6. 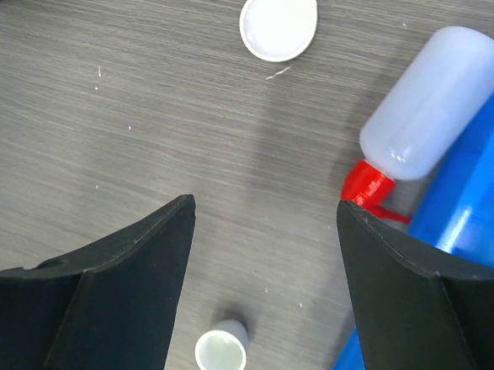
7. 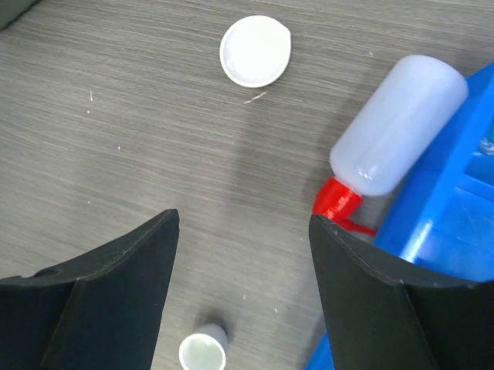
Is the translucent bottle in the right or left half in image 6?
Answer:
right
